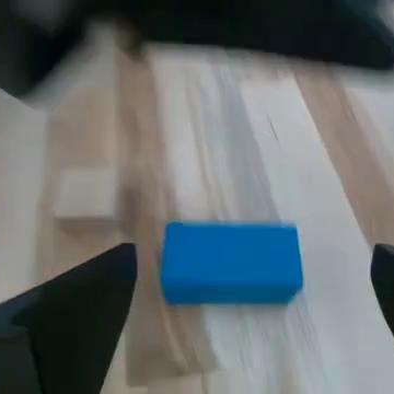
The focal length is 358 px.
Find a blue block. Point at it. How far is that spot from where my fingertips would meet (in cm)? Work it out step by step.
Where the fingertips would meet: pixel (256, 260), depth ≈ 10.9 cm
Blue block: pixel (231, 263), depth ≈ 14.9 cm
Ahead = object depth - fingertip depth = 14.9 - 10.9 = 4.0 cm
Right of the fingertips ≈ -0.7 cm
Down from the fingertips ≈ 0.8 cm
Straight-line distance = √(ahead² + right² + down²) = √(4.0² + (-0.7)² + 0.8²) = 4.1 cm
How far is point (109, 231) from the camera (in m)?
0.187
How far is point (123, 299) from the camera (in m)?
0.094
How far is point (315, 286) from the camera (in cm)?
17.8
